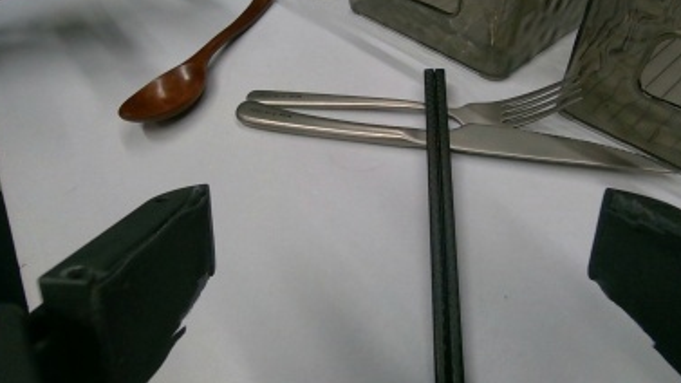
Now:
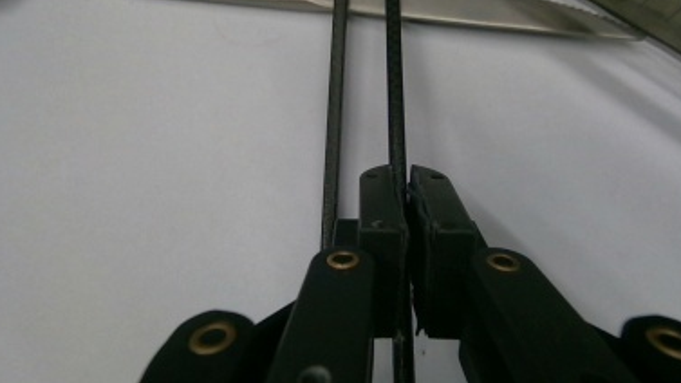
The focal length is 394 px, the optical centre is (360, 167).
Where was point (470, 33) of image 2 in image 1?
[535, 165]
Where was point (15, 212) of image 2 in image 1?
hidden
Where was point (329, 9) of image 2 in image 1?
[422, 146]
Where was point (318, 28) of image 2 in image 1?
[411, 159]
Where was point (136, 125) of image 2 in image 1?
[267, 227]
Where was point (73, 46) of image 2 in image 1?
[217, 166]
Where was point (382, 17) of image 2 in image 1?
[459, 152]
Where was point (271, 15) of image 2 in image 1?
[374, 148]
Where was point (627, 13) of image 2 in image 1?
[661, 153]
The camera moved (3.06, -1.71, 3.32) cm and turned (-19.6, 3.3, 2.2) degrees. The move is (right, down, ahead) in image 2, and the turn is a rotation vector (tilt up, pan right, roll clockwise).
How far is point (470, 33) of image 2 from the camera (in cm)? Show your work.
In image 1: (535, 165)
Lens distortion: small
Without the rotation = (535, 165) rotated by (19.6, -3.3, -2.2) degrees = (516, 19)
Disparity in x = 516 - 470 = 46 px
Pixels from centre = 516 - 360 = 156 px
Depth = (focal length × move right - pixels from centre × move ahead) / disparity = (394 × 3.06 - 156 × 3.32) / 46 = (1205.64 - 517.92) / 46 = 687.72 / 46 = 15.0 cm
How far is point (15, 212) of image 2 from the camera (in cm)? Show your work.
In image 1: hidden, so can't triangulate
Estimated depth ≈ 14.0 cm
